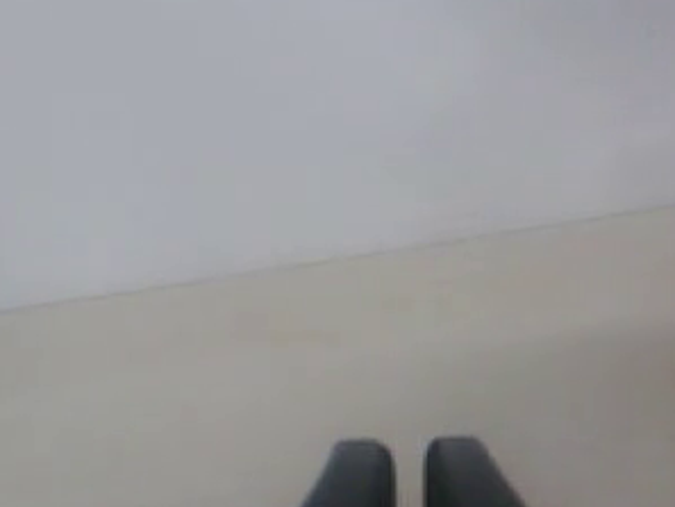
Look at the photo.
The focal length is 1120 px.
- Looking at this photo, would you say the point at column 323, row 353 is nearer to the camera than the point at column 560, row 442? Format: JSON
- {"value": false}
- Tell me how far into the scene the point at column 471, row 180 sits, measured from the camera. Report lengths in cm. Format: JSON
- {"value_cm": 65.3}
- How far is it from the point at column 292, row 269 over to the point at column 560, row 442 (cm)? Format: JSON
- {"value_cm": 24.5}
- What distance is the point at column 428, row 94 from the camera at (cm)? Format: JSON
- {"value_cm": 62.6}
